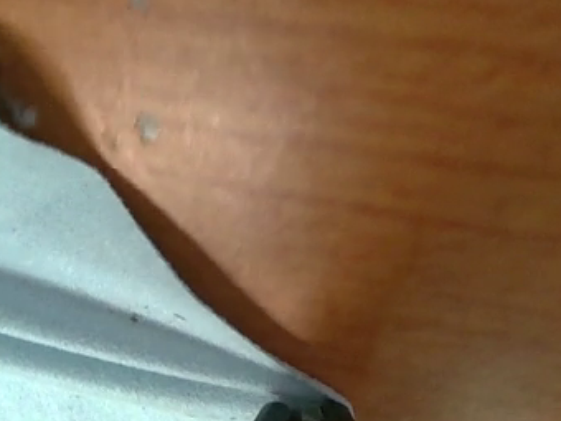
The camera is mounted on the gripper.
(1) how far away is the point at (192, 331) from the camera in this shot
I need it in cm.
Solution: I'd say 9.2 centimeters.
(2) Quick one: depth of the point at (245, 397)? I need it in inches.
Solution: Around 3.8 inches.
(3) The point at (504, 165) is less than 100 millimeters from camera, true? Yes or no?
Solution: yes
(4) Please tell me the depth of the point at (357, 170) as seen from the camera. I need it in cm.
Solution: It's roughly 7.1 centimeters from the lens.
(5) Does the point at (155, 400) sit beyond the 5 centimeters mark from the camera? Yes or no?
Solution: yes
